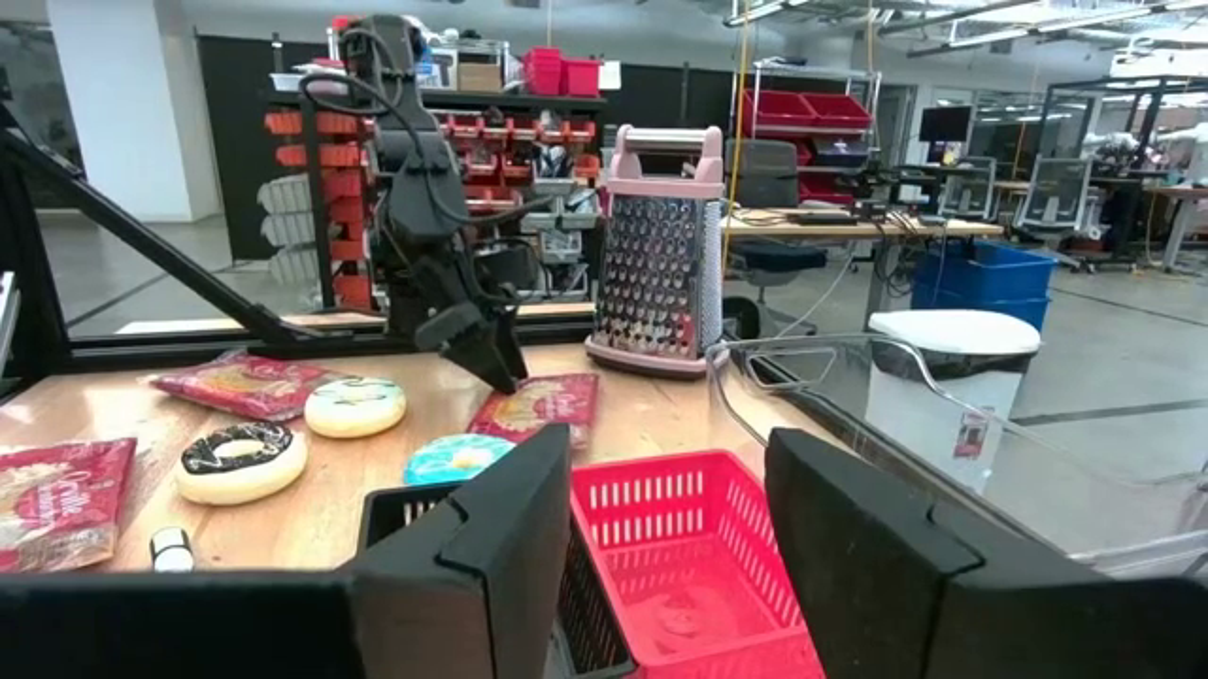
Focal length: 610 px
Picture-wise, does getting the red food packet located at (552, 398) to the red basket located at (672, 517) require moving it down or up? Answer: Down
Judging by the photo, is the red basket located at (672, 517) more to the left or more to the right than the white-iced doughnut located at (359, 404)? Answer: Right
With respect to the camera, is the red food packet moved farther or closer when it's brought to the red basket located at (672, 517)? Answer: Closer
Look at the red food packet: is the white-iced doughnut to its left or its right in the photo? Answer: Left
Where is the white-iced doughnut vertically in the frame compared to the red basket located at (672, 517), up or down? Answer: Up
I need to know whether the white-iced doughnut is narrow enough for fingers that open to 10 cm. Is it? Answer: Yes
